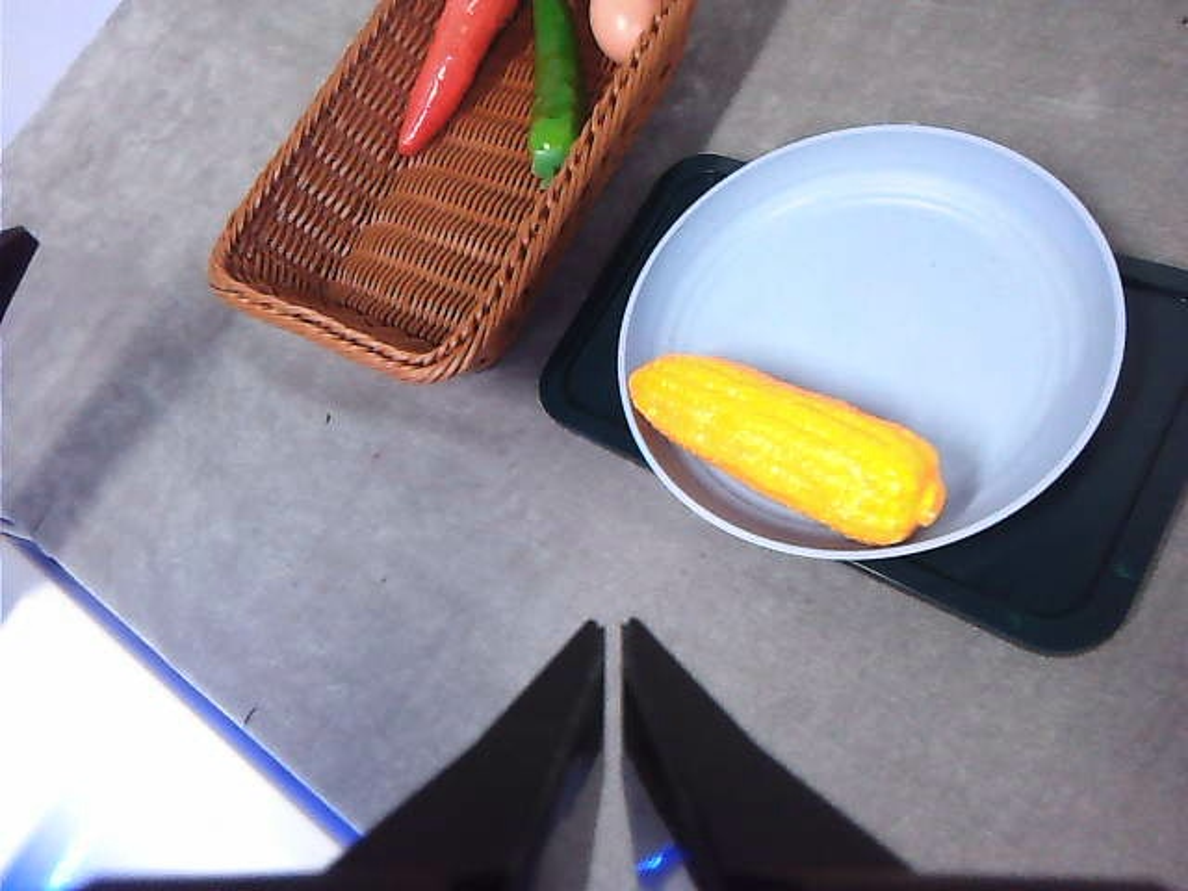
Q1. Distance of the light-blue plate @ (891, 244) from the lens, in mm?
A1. 375

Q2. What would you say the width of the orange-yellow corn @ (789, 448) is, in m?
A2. 0.043

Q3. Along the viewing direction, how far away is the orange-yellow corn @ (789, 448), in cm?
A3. 31.0

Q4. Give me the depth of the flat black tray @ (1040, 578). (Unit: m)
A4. 0.307

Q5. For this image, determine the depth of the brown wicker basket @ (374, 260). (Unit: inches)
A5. 18.9

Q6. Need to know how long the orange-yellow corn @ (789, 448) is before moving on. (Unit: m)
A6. 0.133

